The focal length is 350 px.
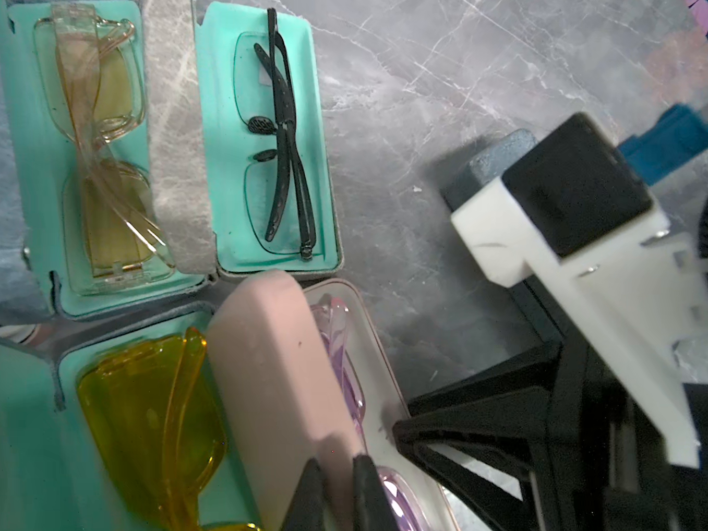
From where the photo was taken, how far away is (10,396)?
0.329ft

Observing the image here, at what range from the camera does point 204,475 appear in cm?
14.7

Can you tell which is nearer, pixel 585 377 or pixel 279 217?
pixel 585 377

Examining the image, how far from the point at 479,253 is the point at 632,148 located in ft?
0.158

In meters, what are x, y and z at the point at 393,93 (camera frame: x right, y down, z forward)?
(0.028, -0.116, 0.257)

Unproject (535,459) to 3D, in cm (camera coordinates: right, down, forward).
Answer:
(5.9, 5.9, 11.4)

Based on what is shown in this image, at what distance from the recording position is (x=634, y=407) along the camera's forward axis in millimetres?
104

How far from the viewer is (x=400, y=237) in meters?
0.223

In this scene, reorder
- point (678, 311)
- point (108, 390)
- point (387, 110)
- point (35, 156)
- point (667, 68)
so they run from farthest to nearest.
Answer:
point (667, 68)
point (387, 110)
point (35, 156)
point (108, 390)
point (678, 311)

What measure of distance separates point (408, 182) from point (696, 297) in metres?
0.161

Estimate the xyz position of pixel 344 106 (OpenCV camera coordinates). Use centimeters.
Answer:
(-0.7, -10.1, 24.0)

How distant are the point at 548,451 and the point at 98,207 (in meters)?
0.206

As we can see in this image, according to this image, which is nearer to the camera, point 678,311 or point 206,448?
point 678,311

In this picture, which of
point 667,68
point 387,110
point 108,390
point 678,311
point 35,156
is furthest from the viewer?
point 667,68

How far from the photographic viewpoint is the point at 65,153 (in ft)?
0.555

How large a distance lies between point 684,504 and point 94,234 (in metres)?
0.233

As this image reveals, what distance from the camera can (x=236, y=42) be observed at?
8.52 inches

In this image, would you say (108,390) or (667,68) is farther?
(667,68)

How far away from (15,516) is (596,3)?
54.9cm

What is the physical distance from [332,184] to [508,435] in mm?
157

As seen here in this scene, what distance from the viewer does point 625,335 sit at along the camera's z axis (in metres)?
0.101

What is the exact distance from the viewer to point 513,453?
12.5 cm

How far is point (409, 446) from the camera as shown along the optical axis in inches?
6.83
